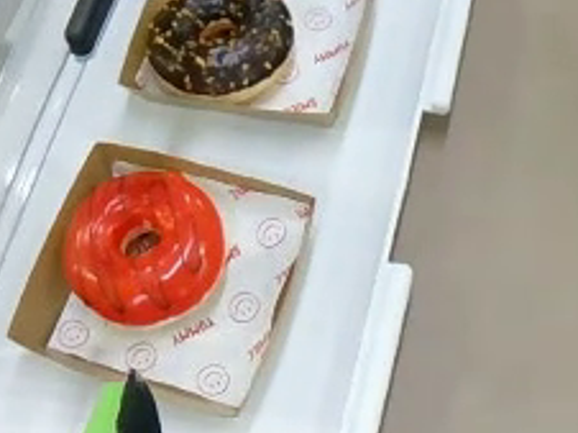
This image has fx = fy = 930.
So how far away from us is the red-glazed donut at pixel (141, 260) in this picture (cm)?
49.6
So how far away from us is the chocolate donut at pixel (221, 37) in this picture (cm)?
57.2
Compared to 22 cm, is the red-glazed donut at pixel (141, 260) wider?
no
